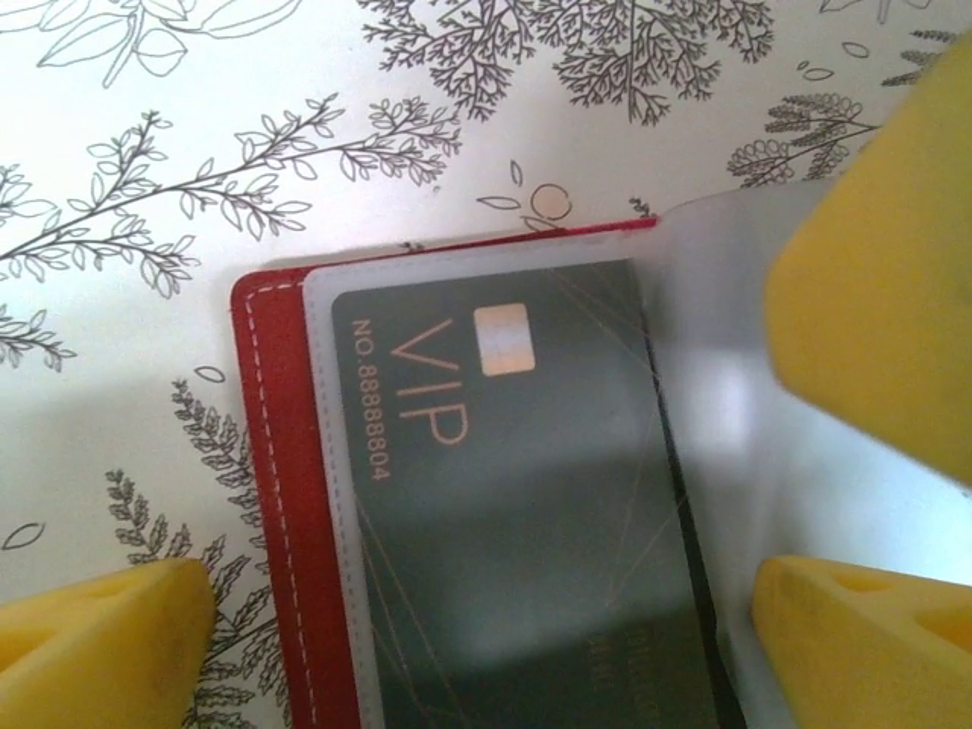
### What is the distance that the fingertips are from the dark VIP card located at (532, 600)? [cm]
0.7 cm

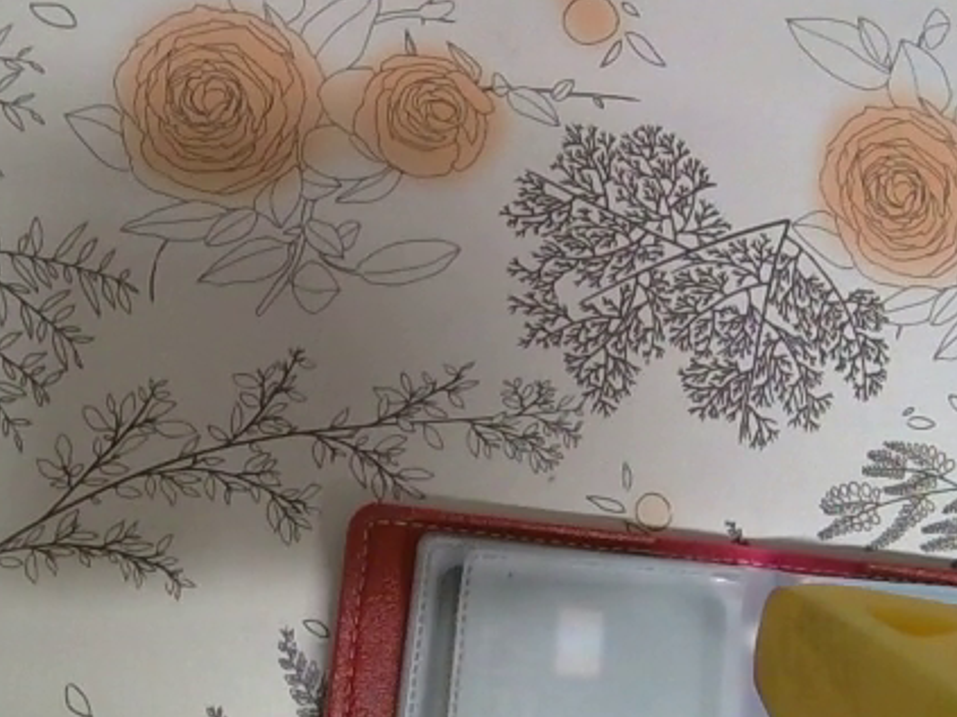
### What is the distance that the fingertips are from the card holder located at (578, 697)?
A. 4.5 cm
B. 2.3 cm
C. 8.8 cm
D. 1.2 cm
C

